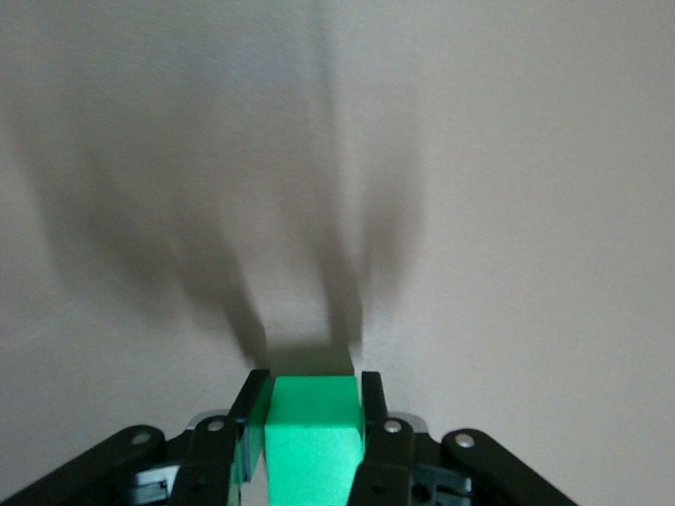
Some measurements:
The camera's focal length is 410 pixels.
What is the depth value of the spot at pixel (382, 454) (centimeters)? 10.1 cm
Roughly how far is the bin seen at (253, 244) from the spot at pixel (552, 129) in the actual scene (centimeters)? no bin in view
